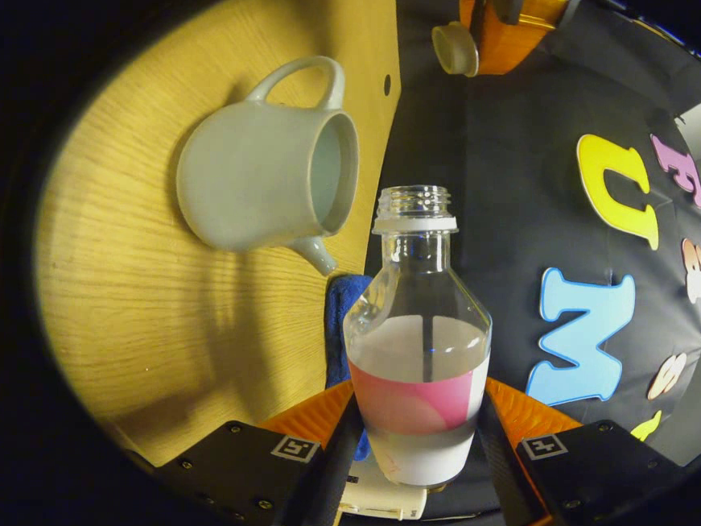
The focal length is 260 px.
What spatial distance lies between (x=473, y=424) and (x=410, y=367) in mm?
64

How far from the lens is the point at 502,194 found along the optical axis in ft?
1.367

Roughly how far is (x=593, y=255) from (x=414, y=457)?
531mm

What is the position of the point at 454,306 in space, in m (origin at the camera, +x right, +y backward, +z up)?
(0.037, -0.086, -0.018)

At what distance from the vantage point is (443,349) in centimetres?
7.9

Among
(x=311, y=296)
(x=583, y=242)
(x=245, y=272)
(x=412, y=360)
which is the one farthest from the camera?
(x=583, y=242)

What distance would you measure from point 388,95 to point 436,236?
52.2cm

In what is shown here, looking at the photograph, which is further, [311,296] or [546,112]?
[546,112]

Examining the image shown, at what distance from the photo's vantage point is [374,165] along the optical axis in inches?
17.64

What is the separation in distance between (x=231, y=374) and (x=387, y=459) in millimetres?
123

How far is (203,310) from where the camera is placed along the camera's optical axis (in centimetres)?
14.0

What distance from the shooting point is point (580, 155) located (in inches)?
13.43

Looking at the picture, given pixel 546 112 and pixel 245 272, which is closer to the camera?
pixel 245 272

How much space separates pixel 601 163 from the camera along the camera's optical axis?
323 mm

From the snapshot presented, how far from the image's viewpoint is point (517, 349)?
376mm

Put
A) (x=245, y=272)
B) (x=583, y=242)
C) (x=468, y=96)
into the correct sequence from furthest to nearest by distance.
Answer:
(x=468, y=96) → (x=583, y=242) → (x=245, y=272)

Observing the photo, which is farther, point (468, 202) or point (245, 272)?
point (468, 202)

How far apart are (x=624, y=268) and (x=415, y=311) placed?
1.953ft

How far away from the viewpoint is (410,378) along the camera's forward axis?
0.080 meters

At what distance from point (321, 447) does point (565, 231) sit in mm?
538

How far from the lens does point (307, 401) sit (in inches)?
4.28

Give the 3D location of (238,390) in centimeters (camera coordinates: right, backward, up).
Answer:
(-9.4, -16.2, -10.6)

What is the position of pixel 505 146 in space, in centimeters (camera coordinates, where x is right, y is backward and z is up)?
(31.6, -42.6, 29.7)
